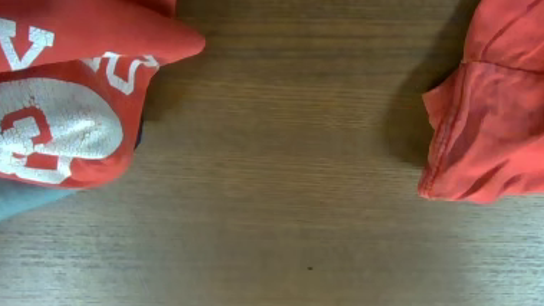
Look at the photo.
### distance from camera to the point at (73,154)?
8.7 inches.

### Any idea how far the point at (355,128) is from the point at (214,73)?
3.5 inches.

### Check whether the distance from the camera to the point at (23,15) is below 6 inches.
No.

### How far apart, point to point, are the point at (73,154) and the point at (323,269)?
7.1 inches.

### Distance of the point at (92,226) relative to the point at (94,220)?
0.2 inches.

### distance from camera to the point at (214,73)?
11.1 inches.

